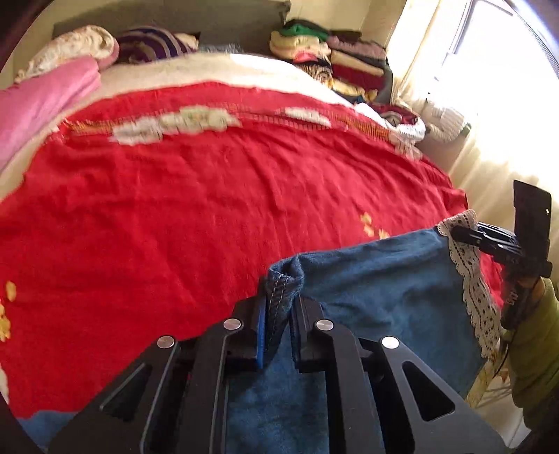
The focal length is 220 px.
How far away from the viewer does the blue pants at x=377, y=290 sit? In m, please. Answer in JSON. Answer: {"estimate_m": 0.16}
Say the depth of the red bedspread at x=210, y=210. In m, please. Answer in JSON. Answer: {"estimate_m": 0.18}
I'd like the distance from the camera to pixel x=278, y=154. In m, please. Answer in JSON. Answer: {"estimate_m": 0.27}
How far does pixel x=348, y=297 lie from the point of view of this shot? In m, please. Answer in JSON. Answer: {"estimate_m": 0.14}
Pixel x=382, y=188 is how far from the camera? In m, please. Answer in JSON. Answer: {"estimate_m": 0.30}
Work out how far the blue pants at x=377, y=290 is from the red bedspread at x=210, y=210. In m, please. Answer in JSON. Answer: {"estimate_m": 0.16}
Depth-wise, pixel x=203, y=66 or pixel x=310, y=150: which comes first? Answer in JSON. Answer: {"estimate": "pixel x=310, y=150"}
